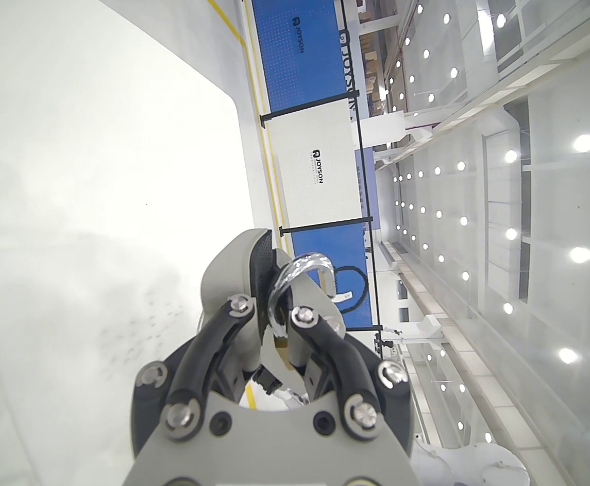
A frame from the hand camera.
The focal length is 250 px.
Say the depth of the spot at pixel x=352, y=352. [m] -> 0.08 meters
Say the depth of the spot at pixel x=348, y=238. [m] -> 3.03 meters
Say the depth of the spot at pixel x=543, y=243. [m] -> 3.78 meters
